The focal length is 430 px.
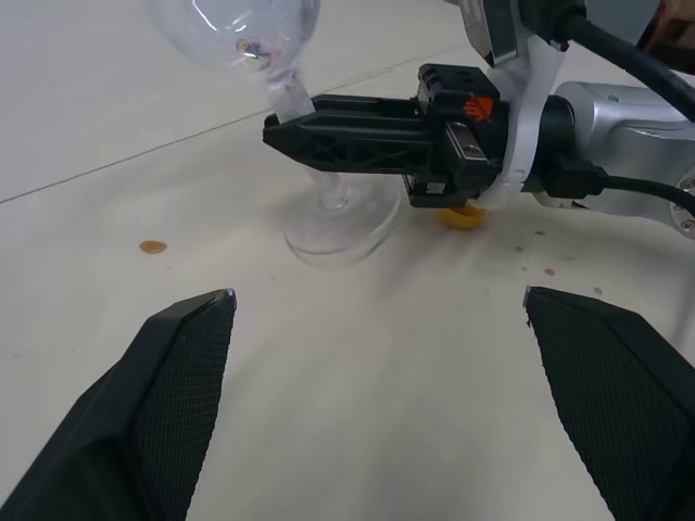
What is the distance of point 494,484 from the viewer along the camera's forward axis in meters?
0.15

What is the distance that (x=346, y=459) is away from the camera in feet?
0.50

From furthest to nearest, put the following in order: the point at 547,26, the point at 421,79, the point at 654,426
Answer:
the point at 421,79, the point at 547,26, the point at 654,426

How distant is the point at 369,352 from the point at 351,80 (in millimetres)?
311

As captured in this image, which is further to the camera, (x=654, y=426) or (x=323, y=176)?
(x=323, y=176)

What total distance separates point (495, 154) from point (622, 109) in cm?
6.1

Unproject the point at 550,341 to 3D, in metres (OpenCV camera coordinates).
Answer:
(0.043, 0.017, 0.091)

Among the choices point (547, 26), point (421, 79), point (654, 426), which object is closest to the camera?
point (654, 426)

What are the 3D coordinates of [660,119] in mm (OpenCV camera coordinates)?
(139, -63, 187)

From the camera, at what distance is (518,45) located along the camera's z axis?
6.24 inches

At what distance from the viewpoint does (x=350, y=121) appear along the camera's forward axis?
18.5 cm

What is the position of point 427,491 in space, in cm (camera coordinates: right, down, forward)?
(2.8, 8.0, 14.7)

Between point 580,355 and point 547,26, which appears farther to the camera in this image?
point 547,26

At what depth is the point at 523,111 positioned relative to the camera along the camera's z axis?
0.17 metres

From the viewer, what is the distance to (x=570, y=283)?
0.24 m

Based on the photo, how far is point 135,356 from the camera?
0.222 feet

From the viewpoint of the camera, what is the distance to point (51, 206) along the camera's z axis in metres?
0.23

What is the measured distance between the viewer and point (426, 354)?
189mm

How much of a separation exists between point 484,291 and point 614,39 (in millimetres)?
123

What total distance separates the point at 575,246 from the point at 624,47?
147 millimetres

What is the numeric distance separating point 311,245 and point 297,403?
0.295ft

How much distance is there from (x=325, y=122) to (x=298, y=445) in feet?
0.42
